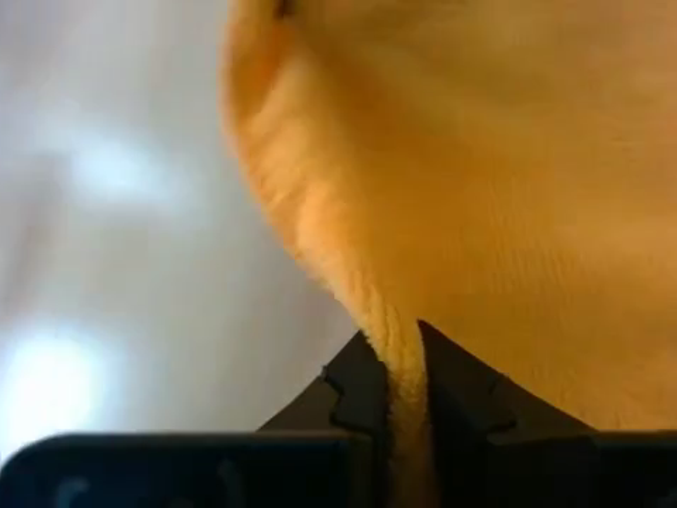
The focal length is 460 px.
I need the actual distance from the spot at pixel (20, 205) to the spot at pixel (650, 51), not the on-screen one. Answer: 24.7 centimetres
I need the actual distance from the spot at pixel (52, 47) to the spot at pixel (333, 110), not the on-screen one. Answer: 16.1 centimetres
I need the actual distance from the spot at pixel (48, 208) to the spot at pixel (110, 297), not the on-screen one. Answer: 5.6 centimetres
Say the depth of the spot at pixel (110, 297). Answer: 18.2 centimetres
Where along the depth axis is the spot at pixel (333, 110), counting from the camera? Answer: 13.7 centimetres
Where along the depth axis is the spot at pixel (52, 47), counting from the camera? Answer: 21.5 centimetres
